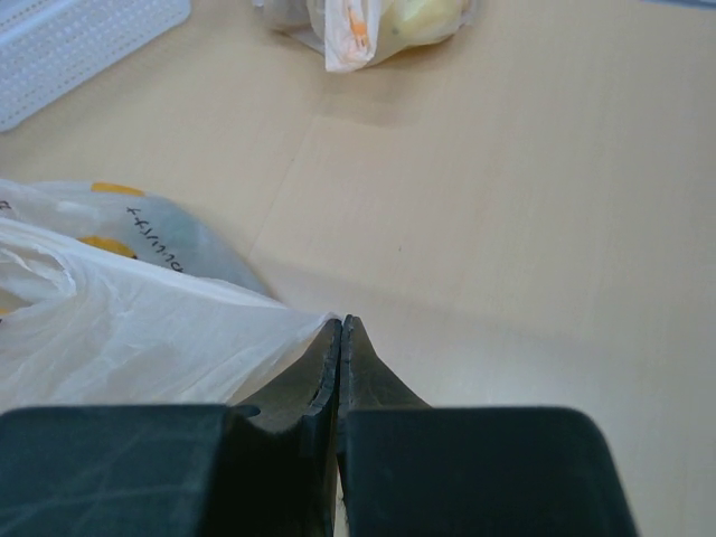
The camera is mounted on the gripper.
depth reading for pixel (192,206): 450 mm.
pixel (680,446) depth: 329 mm.
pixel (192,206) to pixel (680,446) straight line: 473 mm.
